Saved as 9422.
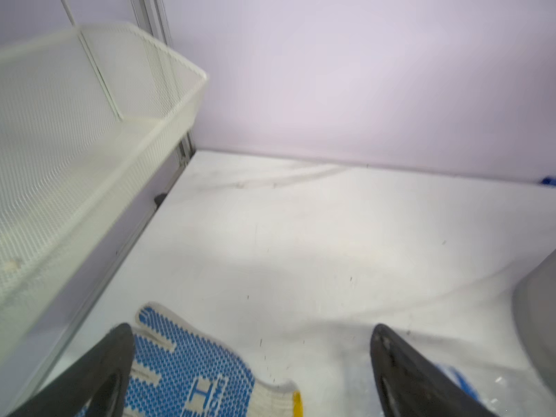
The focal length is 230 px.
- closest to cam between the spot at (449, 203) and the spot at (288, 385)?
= spot at (288, 385)
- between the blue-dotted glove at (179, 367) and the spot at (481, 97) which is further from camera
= spot at (481, 97)
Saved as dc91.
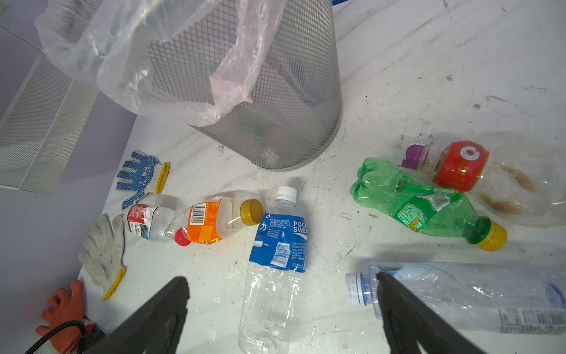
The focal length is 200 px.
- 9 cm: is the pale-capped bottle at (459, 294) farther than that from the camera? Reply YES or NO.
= YES
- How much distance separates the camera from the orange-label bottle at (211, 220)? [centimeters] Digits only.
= 34.6
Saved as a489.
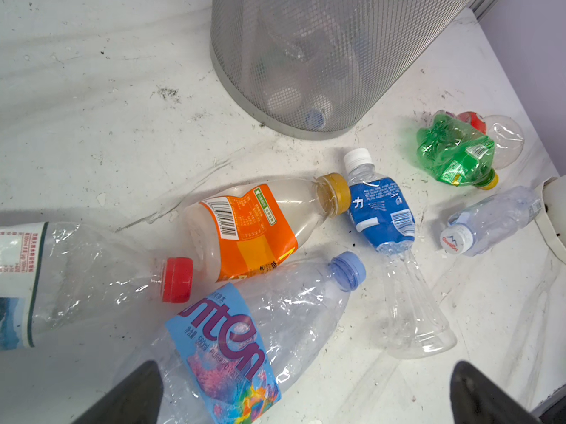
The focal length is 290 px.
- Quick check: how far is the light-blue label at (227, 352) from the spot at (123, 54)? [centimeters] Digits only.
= 29.3
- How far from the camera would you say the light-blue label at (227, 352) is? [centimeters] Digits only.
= 18.6
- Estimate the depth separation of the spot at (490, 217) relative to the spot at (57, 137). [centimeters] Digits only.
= 7.2
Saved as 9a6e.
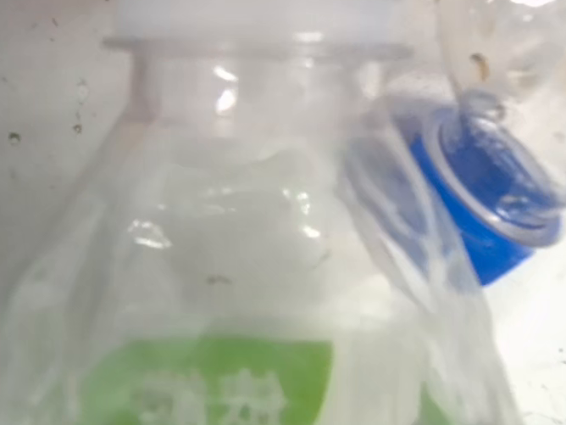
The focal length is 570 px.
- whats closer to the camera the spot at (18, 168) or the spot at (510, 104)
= spot at (510, 104)
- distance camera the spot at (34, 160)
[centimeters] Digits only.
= 11.9
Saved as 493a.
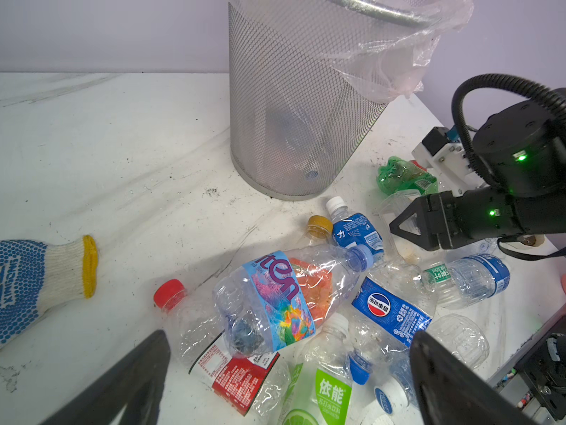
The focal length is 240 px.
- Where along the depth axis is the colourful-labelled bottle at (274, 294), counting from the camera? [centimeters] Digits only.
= 24.5
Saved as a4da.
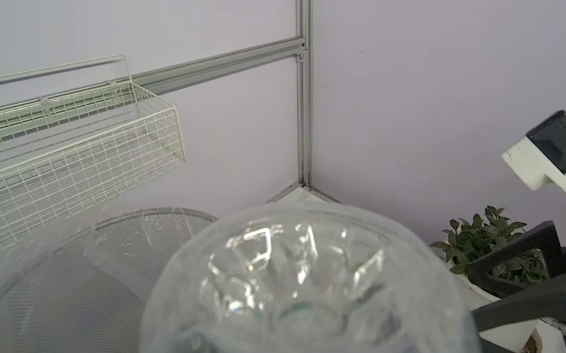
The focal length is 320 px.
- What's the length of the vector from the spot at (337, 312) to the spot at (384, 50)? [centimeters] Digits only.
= 67.1
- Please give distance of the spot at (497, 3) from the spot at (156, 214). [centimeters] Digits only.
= 61.9
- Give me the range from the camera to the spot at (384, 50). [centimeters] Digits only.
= 66.7
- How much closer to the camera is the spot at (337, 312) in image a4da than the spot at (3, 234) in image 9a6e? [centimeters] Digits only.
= 2.4
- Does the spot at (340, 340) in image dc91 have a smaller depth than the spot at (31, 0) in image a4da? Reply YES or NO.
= YES
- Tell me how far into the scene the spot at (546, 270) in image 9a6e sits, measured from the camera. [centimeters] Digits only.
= 14.5
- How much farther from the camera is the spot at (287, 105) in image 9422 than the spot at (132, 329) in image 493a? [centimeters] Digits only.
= 14.5
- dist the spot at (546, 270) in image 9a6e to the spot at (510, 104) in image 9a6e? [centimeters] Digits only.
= 6.5
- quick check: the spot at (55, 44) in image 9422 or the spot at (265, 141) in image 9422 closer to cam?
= spot at (55, 44) in image 9422
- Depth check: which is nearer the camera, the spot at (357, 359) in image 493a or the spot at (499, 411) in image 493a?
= spot at (499, 411) in image 493a
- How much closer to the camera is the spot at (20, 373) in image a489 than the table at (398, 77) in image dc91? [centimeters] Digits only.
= 12.8
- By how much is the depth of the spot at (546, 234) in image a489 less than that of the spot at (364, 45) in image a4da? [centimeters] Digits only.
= 26.7
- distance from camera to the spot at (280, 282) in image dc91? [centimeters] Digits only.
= 28.0
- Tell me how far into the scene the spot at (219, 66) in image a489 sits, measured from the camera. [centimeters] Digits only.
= 32.5
